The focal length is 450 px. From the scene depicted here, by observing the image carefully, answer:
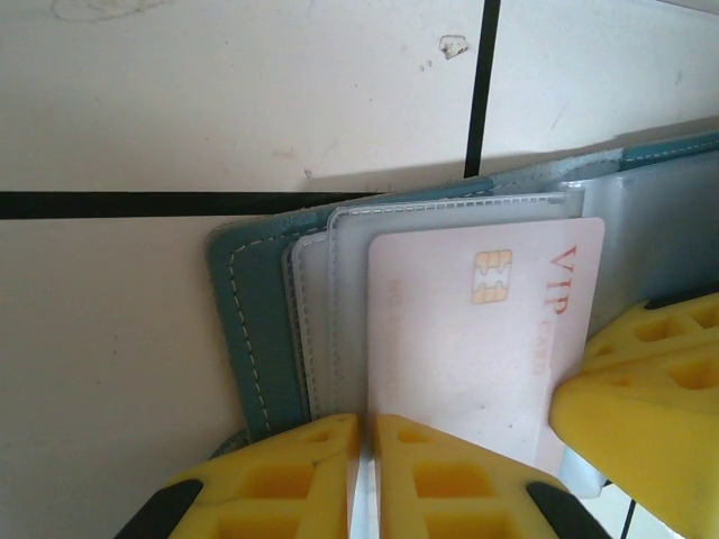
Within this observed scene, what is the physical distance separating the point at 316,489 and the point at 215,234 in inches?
1.69

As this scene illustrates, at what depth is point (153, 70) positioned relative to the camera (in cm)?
6.5

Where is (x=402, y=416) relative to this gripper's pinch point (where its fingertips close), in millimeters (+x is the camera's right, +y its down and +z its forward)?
(8, -3, 2)

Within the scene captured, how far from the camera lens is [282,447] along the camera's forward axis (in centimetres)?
7.3

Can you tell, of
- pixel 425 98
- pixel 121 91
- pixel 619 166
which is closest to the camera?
pixel 121 91

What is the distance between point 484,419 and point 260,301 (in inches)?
2.39

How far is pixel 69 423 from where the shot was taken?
0.074 meters

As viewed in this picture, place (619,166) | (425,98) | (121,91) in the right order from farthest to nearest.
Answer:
(619,166) > (425,98) > (121,91)

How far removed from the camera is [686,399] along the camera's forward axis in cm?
8.6

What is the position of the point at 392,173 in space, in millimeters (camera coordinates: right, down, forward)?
(7, -19, 86)

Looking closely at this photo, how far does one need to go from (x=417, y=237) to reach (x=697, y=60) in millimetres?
97

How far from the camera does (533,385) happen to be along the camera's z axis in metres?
0.105

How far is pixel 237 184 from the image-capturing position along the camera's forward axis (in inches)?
2.93

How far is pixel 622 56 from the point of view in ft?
0.340

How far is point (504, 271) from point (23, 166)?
0.085 meters

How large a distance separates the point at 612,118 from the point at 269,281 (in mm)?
92

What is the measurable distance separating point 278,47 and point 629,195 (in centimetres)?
9.0

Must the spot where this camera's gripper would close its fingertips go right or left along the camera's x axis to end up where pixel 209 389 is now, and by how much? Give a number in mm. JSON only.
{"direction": "left", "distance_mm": 29}

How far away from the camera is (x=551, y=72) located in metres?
0.096

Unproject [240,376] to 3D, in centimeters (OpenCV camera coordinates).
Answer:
(-2.2, 1.9, 8.2)

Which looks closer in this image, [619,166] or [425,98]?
[425,98]

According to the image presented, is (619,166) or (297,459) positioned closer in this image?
(297,459)

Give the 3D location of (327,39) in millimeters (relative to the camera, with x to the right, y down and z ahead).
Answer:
(-5, -39, 74)

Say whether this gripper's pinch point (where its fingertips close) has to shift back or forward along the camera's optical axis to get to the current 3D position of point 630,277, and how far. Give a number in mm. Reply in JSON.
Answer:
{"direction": "forward", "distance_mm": 26}

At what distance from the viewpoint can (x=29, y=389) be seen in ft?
0.228

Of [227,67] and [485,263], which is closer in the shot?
[227,67]

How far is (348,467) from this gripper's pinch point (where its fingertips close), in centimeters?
1.6
